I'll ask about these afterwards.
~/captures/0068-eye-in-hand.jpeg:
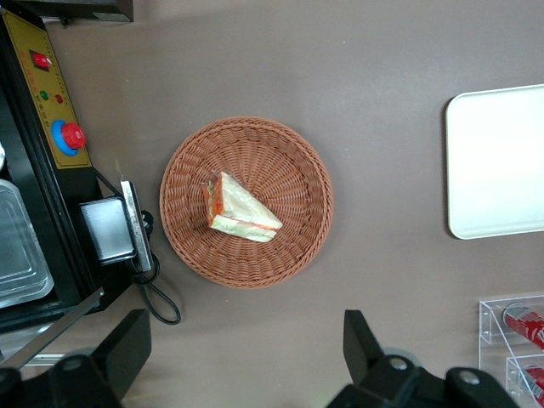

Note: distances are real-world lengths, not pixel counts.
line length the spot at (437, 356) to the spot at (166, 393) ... 56 centimeters
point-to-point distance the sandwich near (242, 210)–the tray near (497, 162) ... 47 centimeters
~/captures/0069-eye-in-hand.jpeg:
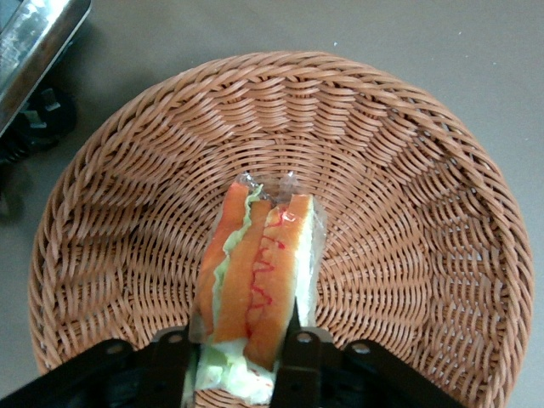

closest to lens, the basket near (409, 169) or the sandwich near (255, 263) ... The sandwich
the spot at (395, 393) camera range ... 9 centimeters
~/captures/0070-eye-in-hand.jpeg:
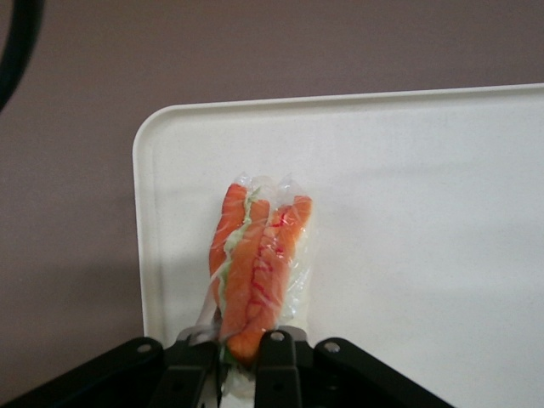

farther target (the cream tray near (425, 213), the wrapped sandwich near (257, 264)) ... The cream tray
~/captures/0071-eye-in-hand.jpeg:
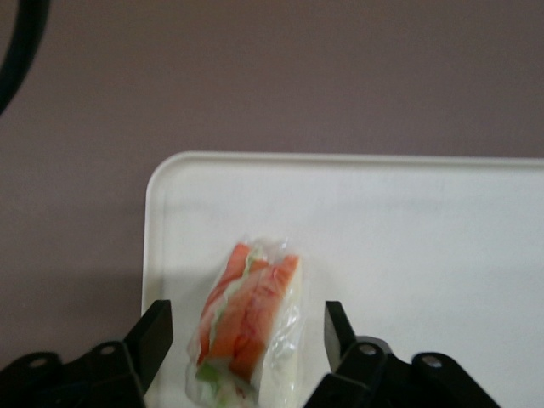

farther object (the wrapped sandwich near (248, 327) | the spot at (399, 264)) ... The spot at (399, 264)
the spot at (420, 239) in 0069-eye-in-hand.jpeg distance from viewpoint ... 23 centimeters
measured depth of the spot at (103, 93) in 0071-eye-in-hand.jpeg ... 27 centimeters
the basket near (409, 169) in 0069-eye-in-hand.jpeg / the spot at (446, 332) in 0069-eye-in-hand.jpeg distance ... 12 centimeters
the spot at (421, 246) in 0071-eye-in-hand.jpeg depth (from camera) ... 26 centimeters
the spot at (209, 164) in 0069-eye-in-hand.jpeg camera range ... 22 centimeters
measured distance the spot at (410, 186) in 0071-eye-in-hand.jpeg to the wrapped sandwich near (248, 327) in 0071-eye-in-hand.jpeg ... 17 centimeters
